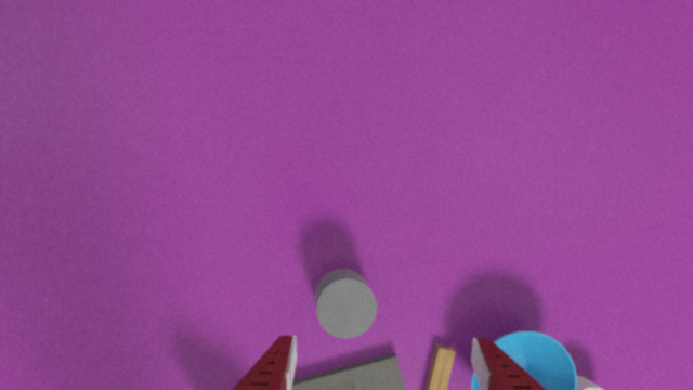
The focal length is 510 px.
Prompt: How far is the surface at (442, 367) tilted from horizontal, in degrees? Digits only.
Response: 0

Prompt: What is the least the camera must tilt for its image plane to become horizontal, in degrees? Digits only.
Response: 6

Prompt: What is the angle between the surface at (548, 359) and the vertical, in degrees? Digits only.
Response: 36

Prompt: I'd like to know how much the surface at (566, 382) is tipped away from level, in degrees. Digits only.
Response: 65

